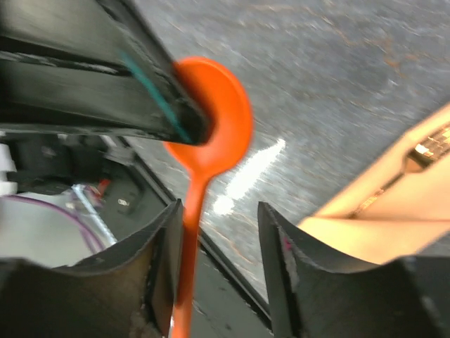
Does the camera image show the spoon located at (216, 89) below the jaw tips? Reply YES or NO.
NO
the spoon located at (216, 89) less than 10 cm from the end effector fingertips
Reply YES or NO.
YES
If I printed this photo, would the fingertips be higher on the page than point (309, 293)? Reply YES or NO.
YES
